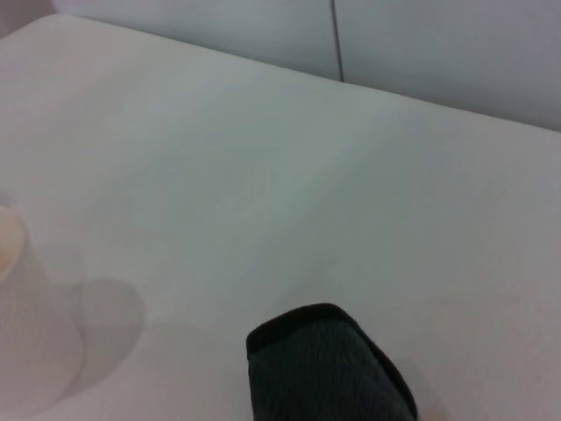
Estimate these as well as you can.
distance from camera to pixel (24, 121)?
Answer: 476 millimeters
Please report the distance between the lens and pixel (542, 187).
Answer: 306 millimeters
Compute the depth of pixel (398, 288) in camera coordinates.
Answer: 275 millimeters
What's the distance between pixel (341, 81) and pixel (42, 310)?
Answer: 298 millimeters
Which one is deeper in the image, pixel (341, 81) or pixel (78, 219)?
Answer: pixel (341, 81)
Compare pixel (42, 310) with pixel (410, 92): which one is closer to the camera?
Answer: pixel (42, 310)
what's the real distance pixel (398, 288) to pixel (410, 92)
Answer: 190 millimeters
